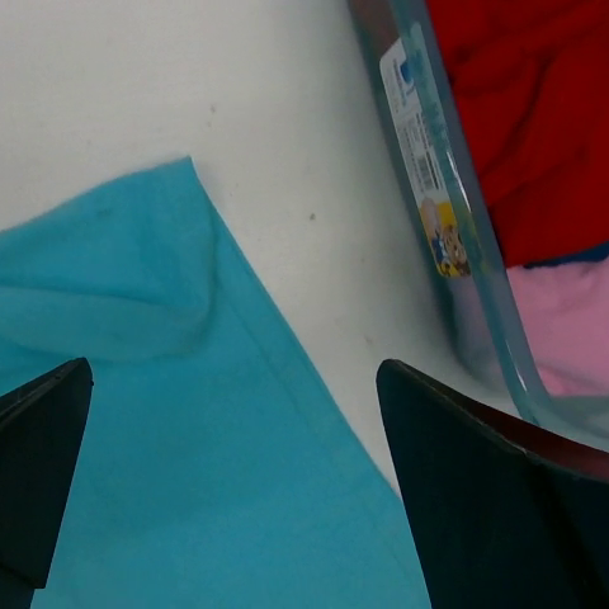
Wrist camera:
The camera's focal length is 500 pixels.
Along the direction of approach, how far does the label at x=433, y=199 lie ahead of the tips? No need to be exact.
13 cm
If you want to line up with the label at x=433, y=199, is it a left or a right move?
Right
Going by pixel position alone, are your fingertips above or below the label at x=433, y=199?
Below
